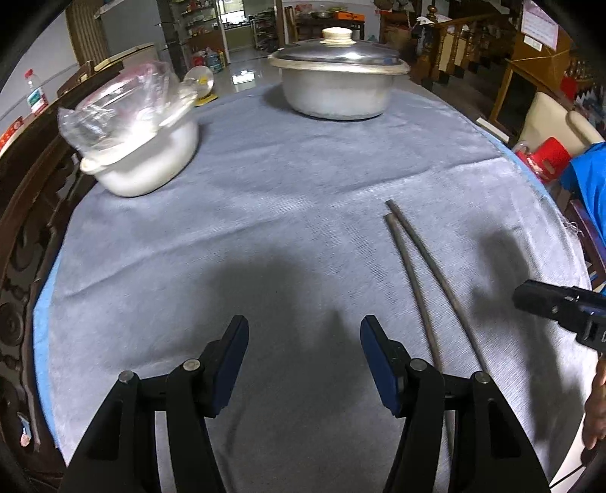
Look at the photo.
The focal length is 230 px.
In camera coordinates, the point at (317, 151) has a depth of 261 mm.
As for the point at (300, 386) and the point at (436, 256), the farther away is the point at (436, 256).
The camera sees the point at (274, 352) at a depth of 154 mm.
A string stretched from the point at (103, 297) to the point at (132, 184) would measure 136 mm.
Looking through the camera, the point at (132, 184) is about 215 mm away.
